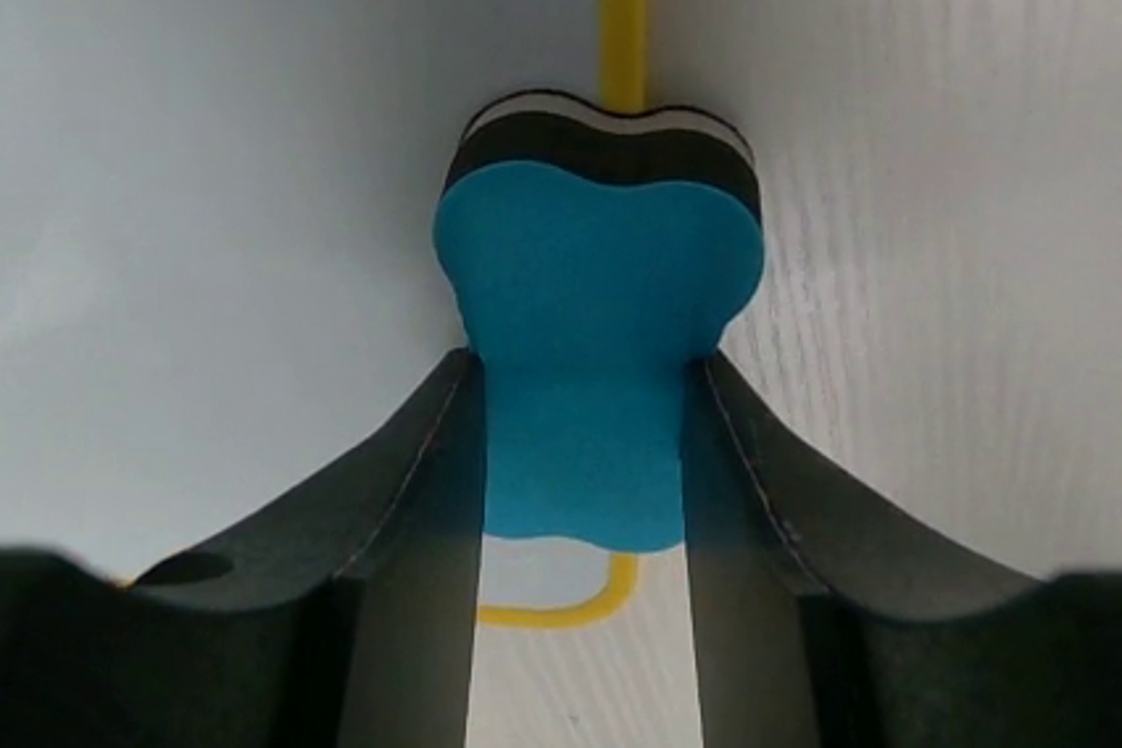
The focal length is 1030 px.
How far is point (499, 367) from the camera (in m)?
0.144
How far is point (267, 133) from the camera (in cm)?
14.8
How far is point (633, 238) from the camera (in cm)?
13.1
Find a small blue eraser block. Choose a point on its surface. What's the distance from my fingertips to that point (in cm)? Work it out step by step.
Where the fingertips would meet: at (583, 372), depth: about 14.9 cm
Small blue eraser block: at (599, 243), depth: about 13.2 cm
Forward = object depth - fingertip depth = 13.2 - 14.9 = -1.7 cm
Right of the fingertips: about 0.2 cm
Down from the fingertips: about -1.9 cm
Total distance = sqrt(forward^2 + right^2 + down^2) = sqrt((-1.7)^2 + 0.2^2 + (-1.9)^2) = 2.6 cm
